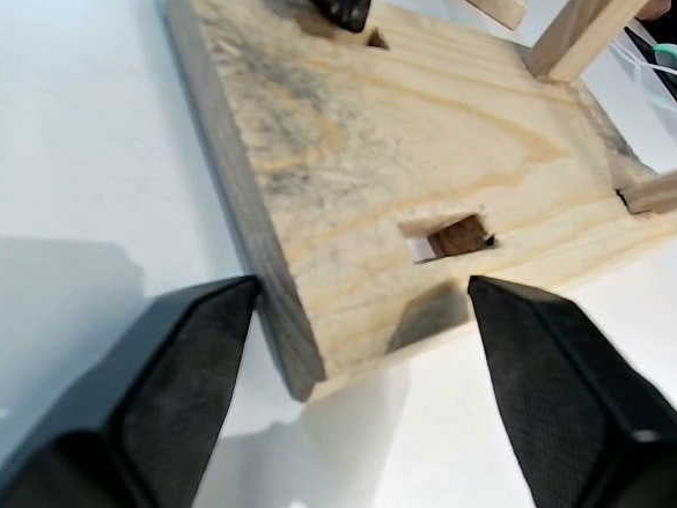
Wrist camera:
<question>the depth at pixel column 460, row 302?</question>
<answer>10.3 centimeters.</answer>
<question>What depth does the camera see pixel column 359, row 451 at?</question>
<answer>About 9.7 centimeters.</answer>
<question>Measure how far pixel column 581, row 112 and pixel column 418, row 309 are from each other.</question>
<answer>Somewhere around 19.9 centimeters.</answer>
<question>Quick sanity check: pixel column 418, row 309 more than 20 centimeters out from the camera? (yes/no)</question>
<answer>No</answer>
